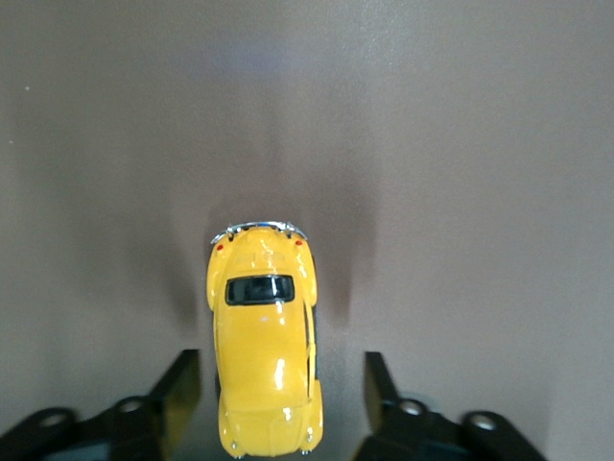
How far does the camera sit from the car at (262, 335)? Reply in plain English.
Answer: I'd estimate 13.9 cm.
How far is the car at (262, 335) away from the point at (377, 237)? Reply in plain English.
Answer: 6.9 cm or so.
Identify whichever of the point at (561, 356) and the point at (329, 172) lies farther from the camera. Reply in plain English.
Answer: I'd go with the point at (561, 356).
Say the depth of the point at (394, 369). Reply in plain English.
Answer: Its depth is about 18.5 cm.
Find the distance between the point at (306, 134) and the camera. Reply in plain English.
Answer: The point at (306, 134) sits about 16.0 cm away.
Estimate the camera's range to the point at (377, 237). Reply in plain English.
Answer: The depth is 17.2 cm.
